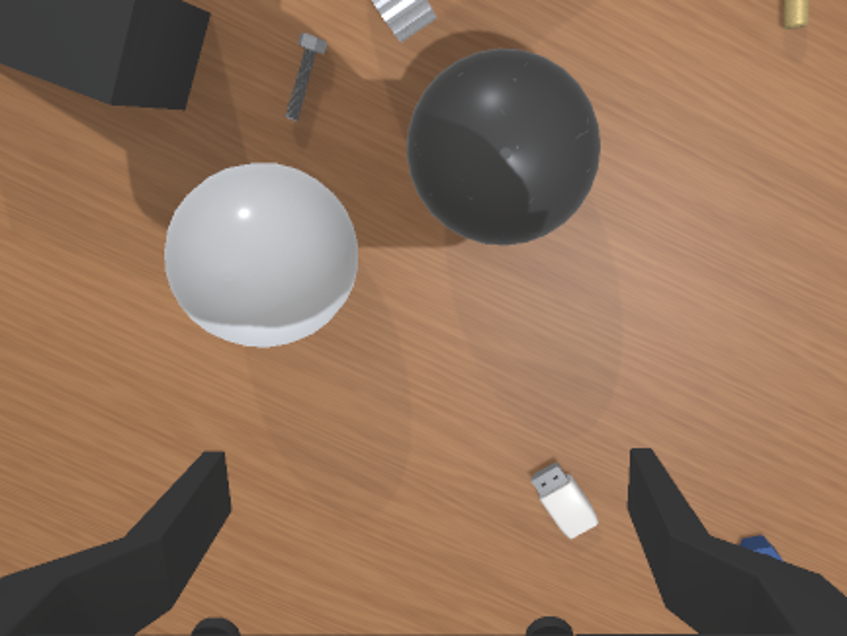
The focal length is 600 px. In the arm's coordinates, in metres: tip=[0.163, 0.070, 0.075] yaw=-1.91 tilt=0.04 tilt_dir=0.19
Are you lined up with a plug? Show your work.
Plug: pixel (564, 501)
Where the gripper would land: (459, 291)
Offset right in the image ≈ 0.046 m
Offset up in the image ≈ -0.094 m
Image right, in the arm's axes = (cos(yaw), sin(yaw)) = (cos(-1.91), sin(-1.91)) = (-0.333, -0.943)
Image up, in the arm's axes = (-sin(yaw), cos(yaw)) = (0.943, -0.333)
Move = offset right · image right + offset up · image up = 0.046 · (-0.333, -0.943) + (-0.094) · (0.943, -0.333) = (-0.104, -0.012) m
Goal = tip + move = (0.163, 0.070) + (-0.104, -0.012) = (0.059, 0.058) m
Distance to move = √((-0.104)² + (-0.012)²) = 0.105 m
Lined up (within 0.02 m)? 0.105 ≥ 0.02, so no
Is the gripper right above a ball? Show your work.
Ball: pixel (503, 147)
Where the gripper would land: (459, 291)
Offset right in the image ≈ 0.017 m
Offset up in the image ≈ 0.062 m
Image right, in the arm's axes = (cos(yaw), sin(yaw)) = (cos(-1.91), sin(-1.91)) = (-0.333, -0.943)
Image up, in the arm's axes = (-sin(yaw), cos(yaw)) = (0.943, -0.333)
Move = offset right · image right + offset up · image up = 0.017 · (-0.333, -0.943) + 0.062 · (0.943, -0.333) = (0.053, -0.037) m
Goal = tip + move = (0.163, 0.070) + (0.053, -0.037) = (0.216, 0.033) m
Distance to move = √(0.053² + (-0.037)²) = 0.065 m
Lined up (within 0.02 m)? 0.065 ≥ 0.02, so no
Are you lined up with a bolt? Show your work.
Bolt: pixel (304, 73)
Where the gripper would land: (459, 291)
Offset right in the image ≈ -0.057 m
Offset up in the image ≈ 0.090 m
Image right, in the arm's axes = (cos(yaw), sin(yaw)) = (cos(-1.91), sin(-1.91)) = (-0.333, -0.943)
Image up, in the arm's axes = (-sin(yaw), cos(yaw)) = (0.943, -0.333)
Move = offset right · image right + offset up · image up = -0.057 · (-0.333, -0.943) + 0.090 · (0.943, -0.333) = (0.104, 0.024) m
Goal = tip + move = (0.163, 0.070) + (0.104, 0.024) = (0.267, 0.094) m
Distance to move = √(0.104² + 0.024²) = 0.107 m
Lined up (within 0.02 m)? 0.107 ≥ 0.02, so no
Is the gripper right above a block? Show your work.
Block: pixel (79, 22)
Where the gripper would land: (459, 291)
Offset right in the image ≈ -0.116 m
Offset up in the image ≈ 0.102 m
Image right, in the arm's axes = (cos(yaw), sin(yaw)) = (cos(-1.91), sin(-1.91)) = (-0.333, -0.943)
Image up, in the arm's axes = (-sin(yaw), cos(yaw)) = (0.943, -0.333)
Move = offset right · image right + offset up · image up = -0.116 · (-0.333, -0.943) + 0.102 · (0.943, -0.333) = (0.135, 0.075) m
Goal = tip + move = (0.163, 0.070) + (0.135, 0.075) = (0.298, 0.145) m
Distance to move = √(0.135² + 0.075²) = 0.154 m
Lined up (within 0.02 m)? 0.154 ≥ 0.02, so no
